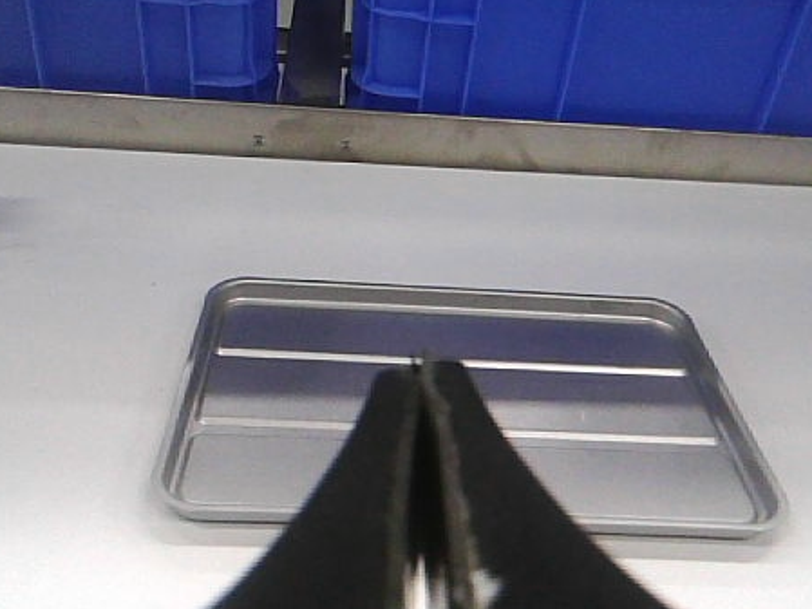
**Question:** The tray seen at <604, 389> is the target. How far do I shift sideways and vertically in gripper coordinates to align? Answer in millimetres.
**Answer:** 86 to the right; 157 down

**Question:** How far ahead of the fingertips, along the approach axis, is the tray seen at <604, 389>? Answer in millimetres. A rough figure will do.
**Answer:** 251

